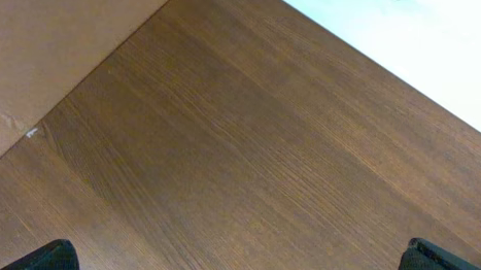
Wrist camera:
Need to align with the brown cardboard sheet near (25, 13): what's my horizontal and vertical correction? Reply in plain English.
Correction is 0.261 metres to the left and 0.031 metres up.
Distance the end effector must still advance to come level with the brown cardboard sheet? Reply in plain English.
The brown cardboard sheet is 0.345 metres ahead.
